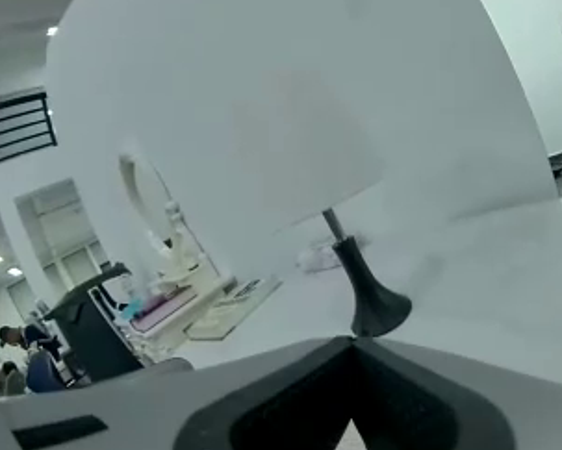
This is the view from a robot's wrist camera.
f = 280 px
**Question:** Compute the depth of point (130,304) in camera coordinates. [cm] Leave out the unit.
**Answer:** 164.8

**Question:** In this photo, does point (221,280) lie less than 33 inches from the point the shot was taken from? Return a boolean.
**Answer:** false

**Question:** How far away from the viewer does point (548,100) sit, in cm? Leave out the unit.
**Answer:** 182.1

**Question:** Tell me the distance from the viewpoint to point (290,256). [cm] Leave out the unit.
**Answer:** 98.5

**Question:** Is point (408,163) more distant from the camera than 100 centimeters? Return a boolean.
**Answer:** false

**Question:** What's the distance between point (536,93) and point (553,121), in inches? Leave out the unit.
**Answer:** 13.6

